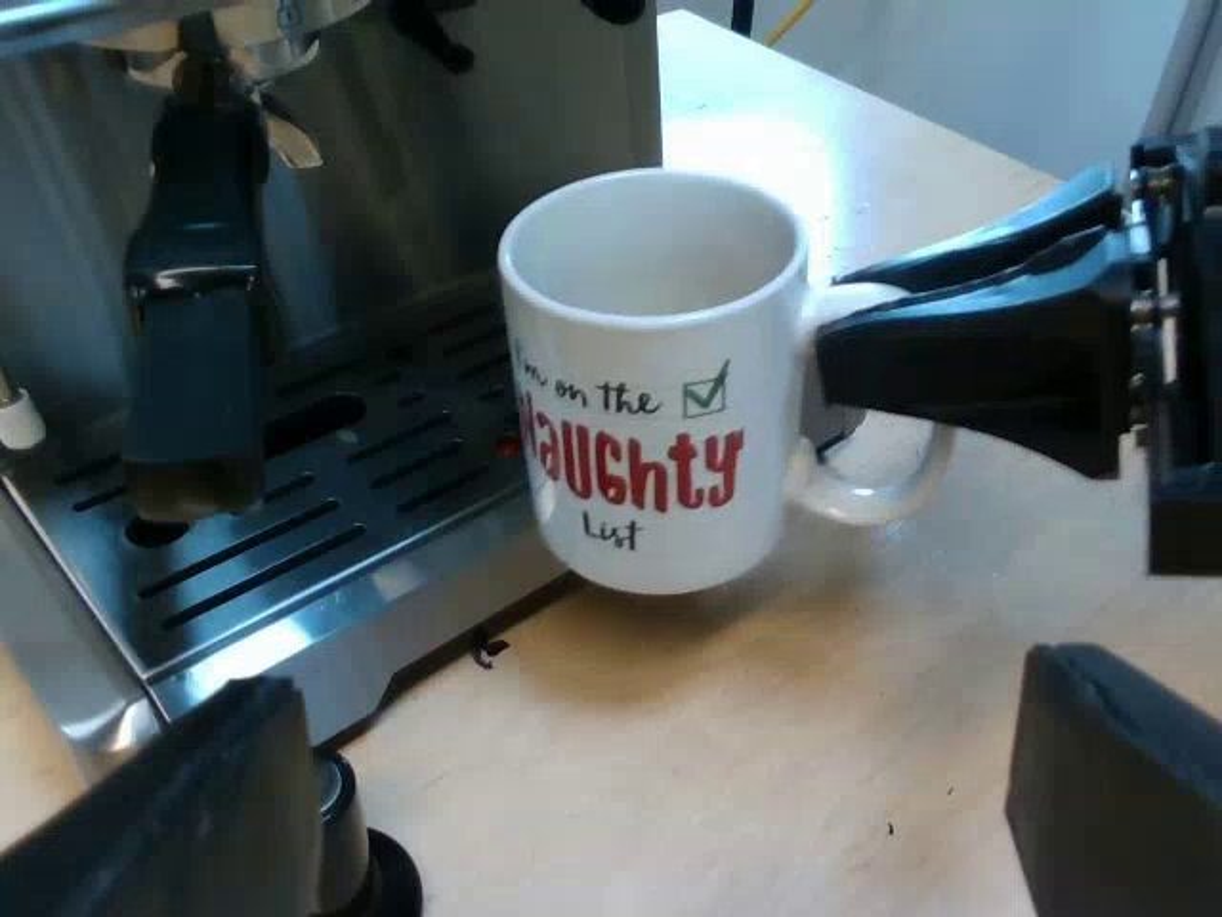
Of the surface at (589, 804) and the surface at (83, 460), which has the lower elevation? It's the surface at (589, 804).
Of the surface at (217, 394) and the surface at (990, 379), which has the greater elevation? The surface at (217, 394) is higher.
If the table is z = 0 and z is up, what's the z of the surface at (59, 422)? Its height is 66 mm.
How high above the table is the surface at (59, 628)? It's 52 mm up.
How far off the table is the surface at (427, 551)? Its height is 53 mm.
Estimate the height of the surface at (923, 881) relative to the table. It's 0 mm up.
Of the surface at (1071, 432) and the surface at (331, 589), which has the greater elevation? It's the surface at (1071, 432).
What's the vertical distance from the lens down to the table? The camera is at 314 mm.
